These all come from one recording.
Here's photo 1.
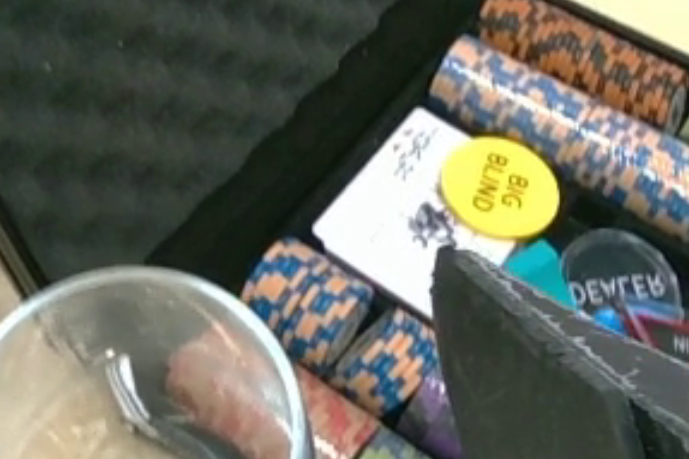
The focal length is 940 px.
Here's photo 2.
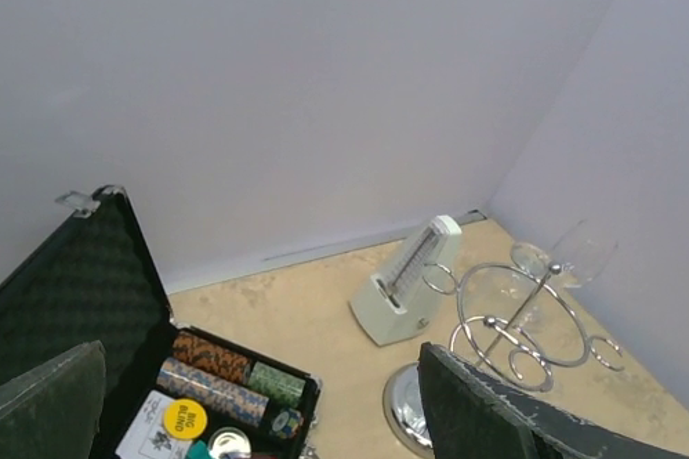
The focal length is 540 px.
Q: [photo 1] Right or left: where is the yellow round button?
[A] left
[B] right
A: B
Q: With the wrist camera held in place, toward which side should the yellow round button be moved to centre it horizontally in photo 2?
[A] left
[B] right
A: B
